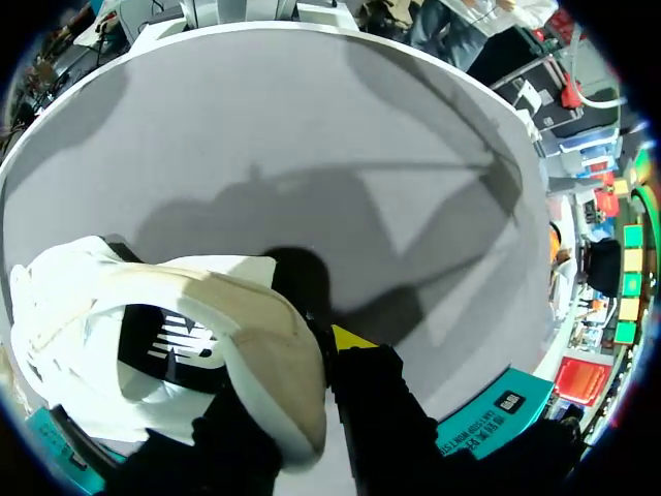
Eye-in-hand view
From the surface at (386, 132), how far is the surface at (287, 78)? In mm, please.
126
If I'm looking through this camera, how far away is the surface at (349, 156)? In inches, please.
7.8
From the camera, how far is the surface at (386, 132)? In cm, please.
21.0
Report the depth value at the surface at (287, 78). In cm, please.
18.4
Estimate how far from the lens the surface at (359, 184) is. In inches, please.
7.9
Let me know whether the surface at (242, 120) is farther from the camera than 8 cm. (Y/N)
Y
